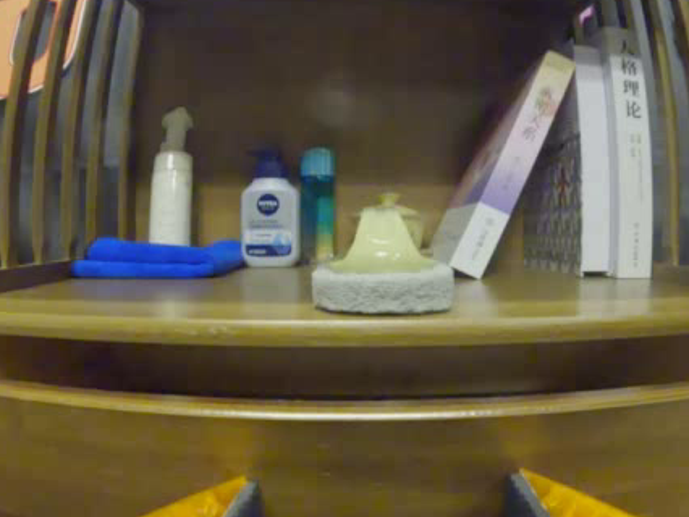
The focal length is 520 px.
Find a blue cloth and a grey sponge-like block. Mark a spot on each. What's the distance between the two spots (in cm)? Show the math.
Blue cloth: at (120, 259), depth ≈ 42.2 cm
Grey sponge-like block: at (343, 291), depth ≈ 25.5 cm
Gap in the image plane ≈ 21.6 cm
Depth gap = 42.2 − 25.5 = 16.7 cm
Distance = √(gap in the image plane² + depth gap²) = √(21.6² + 16.7²) = 27.3 cm
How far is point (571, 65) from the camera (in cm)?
40.4
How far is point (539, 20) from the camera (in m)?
0.552
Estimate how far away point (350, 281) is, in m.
0.254
